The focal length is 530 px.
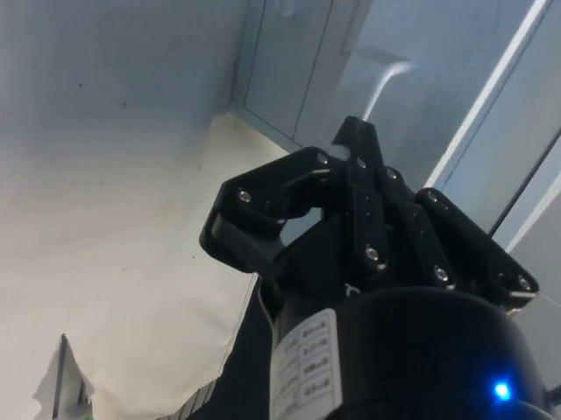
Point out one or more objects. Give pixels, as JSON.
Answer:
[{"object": "pale handle", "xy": [387, 73]}]

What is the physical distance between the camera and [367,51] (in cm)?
48.6

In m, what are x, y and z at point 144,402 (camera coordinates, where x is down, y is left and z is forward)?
(0.328, 0.247, 0.959)

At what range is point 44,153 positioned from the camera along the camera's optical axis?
18.52 inches

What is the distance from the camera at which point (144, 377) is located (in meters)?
0.90

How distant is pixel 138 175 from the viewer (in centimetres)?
58.3

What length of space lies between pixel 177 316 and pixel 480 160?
22.12 inches

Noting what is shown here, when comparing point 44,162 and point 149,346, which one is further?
point 149,346

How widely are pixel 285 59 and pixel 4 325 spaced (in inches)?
15.93

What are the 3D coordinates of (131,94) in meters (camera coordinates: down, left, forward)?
(-0.118, 0.142, 0.507)

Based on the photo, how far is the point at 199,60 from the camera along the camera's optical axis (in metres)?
0.55

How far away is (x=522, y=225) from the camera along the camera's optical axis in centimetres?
46.0

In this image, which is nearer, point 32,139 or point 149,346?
point 32,139

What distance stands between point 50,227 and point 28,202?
4.6 centimetres

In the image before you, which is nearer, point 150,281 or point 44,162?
point 44,162

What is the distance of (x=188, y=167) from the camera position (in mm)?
644

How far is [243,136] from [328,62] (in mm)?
199

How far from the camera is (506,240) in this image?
479 mm
